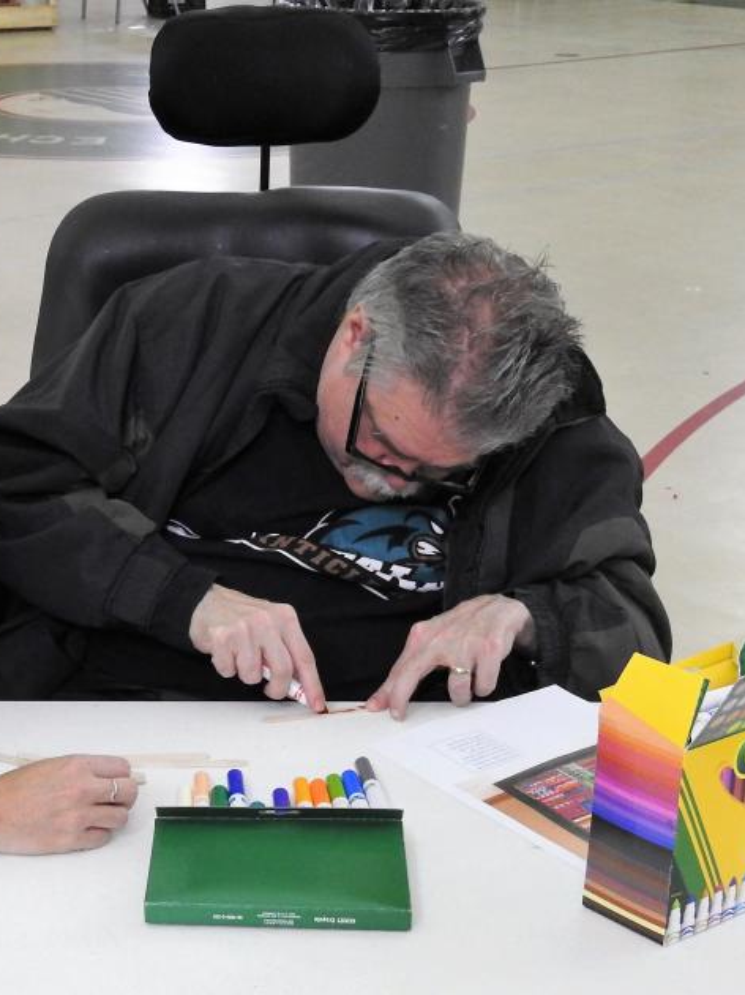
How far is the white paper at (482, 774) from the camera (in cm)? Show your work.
Endpoints: (379, 746), (585, 860)
True size ≈ 22.5 cm
Size in the image = √((585 − 379)² + (860 − 746)²) = 235 px
Focal length ≈ 1610 px
Distance = focal length × true size ÷ size in the image = 1610 × 22.5 ÷ 235 = 154.1 cm
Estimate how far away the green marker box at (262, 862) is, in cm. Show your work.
Endpoints: (148, 867), (408, 871)
True size ≈ 20.8 cm
Size in the image = √((408 − 148)² + (871 − 867)²) = 260 px
Distance = focal length × true size ÷ size in the image = 1610 × 20.8 ÷ 260 = 128.8 cm
